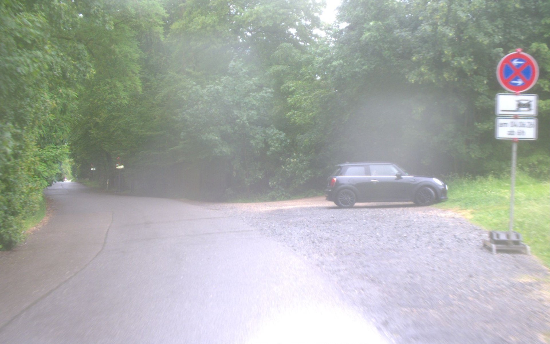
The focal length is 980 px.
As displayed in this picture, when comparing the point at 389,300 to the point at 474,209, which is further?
the point at 474,209

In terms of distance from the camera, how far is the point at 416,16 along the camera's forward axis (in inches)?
1431

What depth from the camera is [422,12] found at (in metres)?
36.1

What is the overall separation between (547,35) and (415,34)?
505 centimetres

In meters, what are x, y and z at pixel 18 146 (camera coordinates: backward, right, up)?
(-16.85, -4.37, 0.37)

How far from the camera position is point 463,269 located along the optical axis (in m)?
13.0

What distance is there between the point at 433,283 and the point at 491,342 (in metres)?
3.75

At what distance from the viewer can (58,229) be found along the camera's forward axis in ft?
88.6

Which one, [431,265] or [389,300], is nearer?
[389,300]

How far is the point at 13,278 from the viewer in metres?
14.6

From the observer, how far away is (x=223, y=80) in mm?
46370

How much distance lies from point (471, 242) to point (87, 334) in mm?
9345

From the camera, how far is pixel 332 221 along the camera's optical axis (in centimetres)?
2502

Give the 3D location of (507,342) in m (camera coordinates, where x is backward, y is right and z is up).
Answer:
(-8.22, 1.96, -1.45)

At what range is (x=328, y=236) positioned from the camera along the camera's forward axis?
19907mm

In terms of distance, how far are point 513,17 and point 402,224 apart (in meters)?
16.5

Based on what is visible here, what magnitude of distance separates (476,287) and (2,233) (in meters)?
12.1

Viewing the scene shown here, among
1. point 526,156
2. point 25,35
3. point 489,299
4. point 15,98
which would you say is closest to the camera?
point 489,299

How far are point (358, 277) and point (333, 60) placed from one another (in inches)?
1011

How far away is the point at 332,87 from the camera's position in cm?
4366

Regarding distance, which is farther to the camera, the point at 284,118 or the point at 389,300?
the point at 284,118

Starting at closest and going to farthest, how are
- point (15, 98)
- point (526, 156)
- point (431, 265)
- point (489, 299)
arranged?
point (489, 299) → point (431, 265) → point (15, 98) → point (526, 156)

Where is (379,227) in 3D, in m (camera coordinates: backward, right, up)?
(-20.91, 2.27, -1.25)
